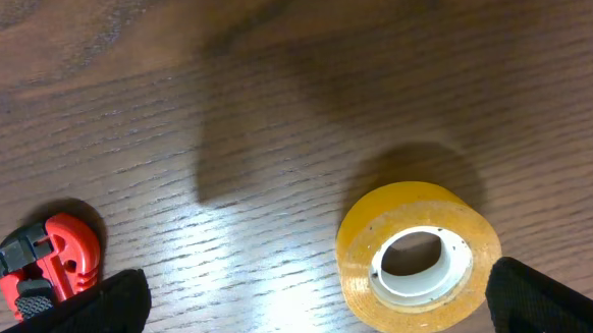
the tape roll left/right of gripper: Right
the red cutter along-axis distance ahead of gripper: 1 inch
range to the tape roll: 5 inches
